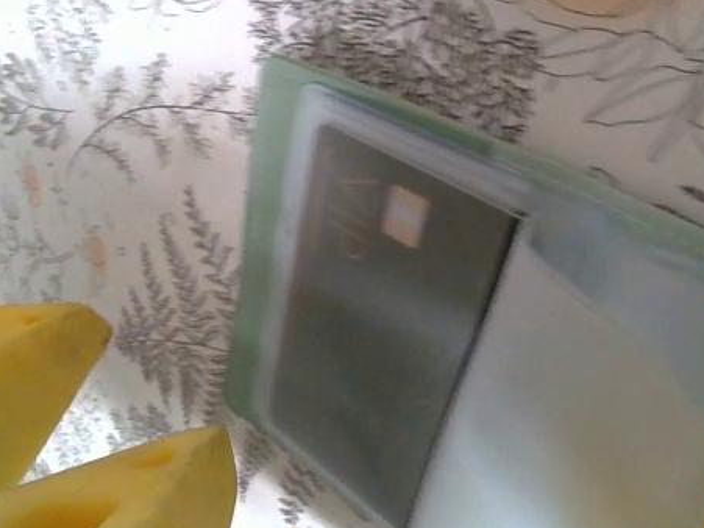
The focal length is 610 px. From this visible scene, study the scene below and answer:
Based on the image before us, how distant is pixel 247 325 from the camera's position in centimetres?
17.0

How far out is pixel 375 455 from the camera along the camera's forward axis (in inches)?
5.78

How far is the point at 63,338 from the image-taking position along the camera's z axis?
0.550 feet

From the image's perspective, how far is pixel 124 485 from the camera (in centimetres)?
7.7

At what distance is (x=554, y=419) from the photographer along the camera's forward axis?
98 millimetres

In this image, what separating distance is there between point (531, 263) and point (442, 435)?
0.150ft

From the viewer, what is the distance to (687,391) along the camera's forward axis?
0.319 ft

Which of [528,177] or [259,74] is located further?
[259,74]

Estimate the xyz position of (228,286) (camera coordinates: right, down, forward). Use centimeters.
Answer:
(-3.6, 0.6, 18.6)

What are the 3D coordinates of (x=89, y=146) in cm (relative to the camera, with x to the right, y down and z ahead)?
(-9.6, -4.3, 22.8)

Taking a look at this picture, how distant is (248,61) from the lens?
0.518 ft

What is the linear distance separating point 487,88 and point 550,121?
1.4 centimetres

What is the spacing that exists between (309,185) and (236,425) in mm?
95

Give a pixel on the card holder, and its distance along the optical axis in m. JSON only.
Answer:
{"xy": [253, 269], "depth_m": 0.163}

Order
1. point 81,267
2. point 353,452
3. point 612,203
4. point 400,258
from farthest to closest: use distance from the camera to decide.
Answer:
point 81,267
point 353,452
point 400,258
point 612,203

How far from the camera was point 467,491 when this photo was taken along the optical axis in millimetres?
120

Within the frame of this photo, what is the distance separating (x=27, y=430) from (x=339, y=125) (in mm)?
118

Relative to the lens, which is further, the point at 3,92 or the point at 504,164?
the point at 3,92
